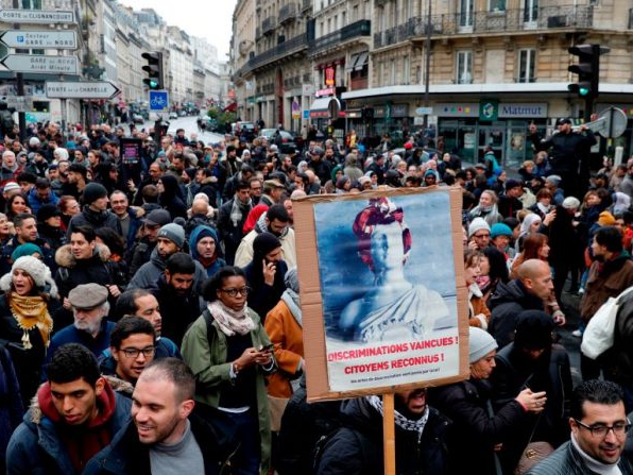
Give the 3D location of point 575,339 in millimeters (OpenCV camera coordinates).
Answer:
(3197, 1260, 8326)

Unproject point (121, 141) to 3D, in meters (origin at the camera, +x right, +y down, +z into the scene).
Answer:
(-3.68, -1.81, 13.05)

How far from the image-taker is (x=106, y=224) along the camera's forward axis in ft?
24.4

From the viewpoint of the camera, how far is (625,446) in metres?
3.49

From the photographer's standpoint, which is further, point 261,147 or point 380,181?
point 261,147

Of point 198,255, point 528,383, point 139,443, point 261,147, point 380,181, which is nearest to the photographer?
point 139,443

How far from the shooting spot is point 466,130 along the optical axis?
3542cm

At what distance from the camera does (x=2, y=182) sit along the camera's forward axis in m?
11.7

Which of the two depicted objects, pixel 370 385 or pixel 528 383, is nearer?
pixel 370 385

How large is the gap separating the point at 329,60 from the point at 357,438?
50.5 meters

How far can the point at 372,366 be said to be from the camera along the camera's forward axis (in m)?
2.88

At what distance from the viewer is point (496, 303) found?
5040 millimetres

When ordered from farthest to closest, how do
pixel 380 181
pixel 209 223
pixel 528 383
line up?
1. pixel 380 181
2. pixel 209 223
3. pixel 528 383

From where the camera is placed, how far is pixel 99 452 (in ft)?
9.60

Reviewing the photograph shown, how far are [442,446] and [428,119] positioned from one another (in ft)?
113

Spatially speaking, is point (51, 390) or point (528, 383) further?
point (528, 383)

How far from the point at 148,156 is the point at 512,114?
21451 mm

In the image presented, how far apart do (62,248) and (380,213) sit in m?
3.62

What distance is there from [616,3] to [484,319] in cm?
3077

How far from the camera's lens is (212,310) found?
167 inches

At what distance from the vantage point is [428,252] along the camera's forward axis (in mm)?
2972

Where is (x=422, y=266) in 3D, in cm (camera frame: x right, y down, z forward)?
(46, 12, 296)

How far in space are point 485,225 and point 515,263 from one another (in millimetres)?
590
